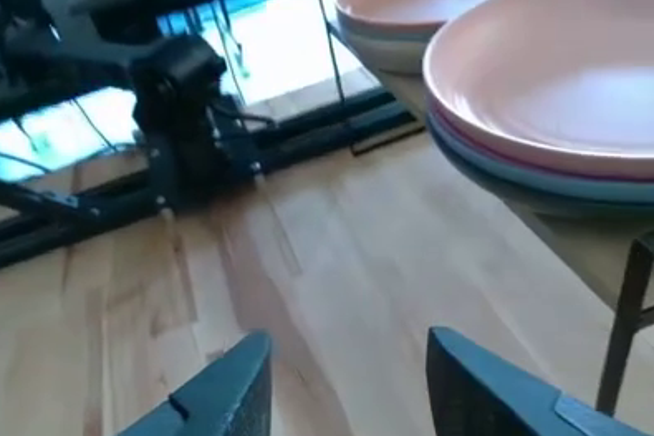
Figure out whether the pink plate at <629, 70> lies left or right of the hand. Right, judging by the image.
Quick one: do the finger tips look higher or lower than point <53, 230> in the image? The finger tips are lower in the image.
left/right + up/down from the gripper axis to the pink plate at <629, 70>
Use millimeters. Go 167 millimeters right and 51 millimeters up.
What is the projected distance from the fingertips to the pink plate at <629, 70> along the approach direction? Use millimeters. Roughly 209 millimeters.
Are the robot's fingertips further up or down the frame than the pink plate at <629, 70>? In the frame, the robot's fingertips appear further down.
